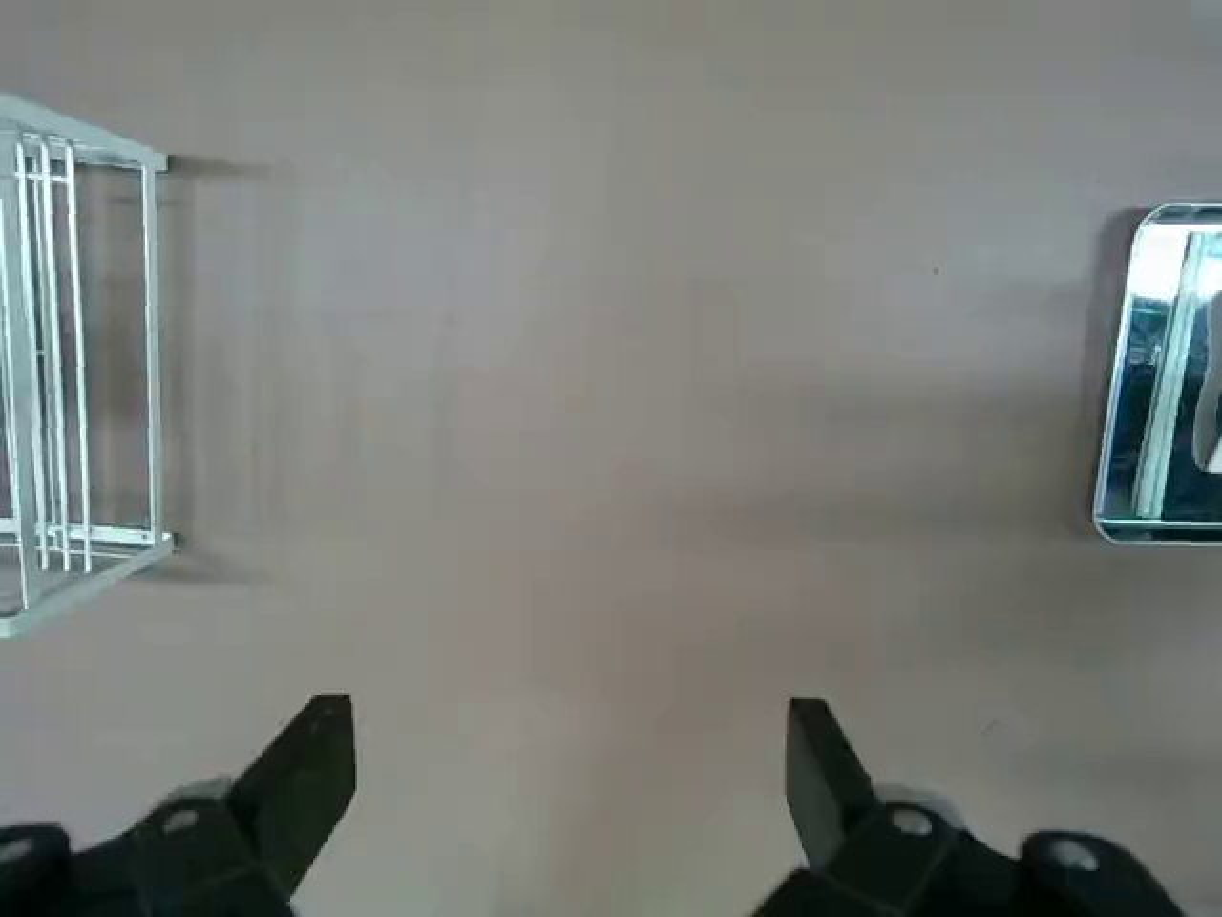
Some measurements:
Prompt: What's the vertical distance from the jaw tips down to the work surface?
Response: 17.6 in

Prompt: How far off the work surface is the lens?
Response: 23.3 in

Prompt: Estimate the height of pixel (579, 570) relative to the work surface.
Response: 0.0 in

